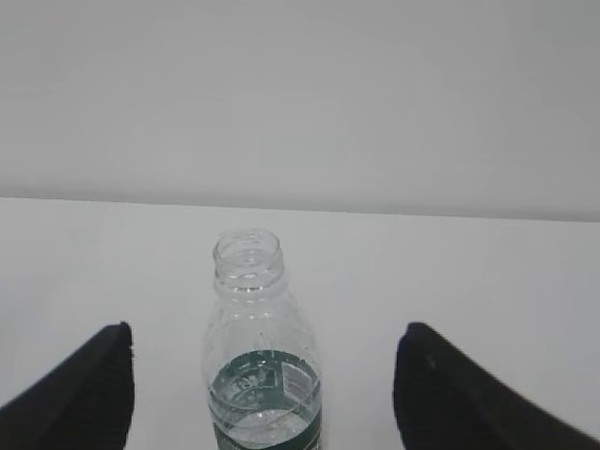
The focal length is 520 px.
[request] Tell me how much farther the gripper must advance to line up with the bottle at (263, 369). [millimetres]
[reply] 90
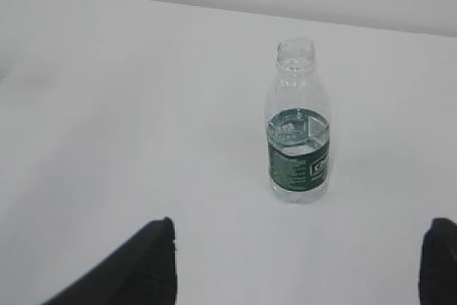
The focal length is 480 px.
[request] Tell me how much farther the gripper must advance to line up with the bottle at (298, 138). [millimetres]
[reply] 273
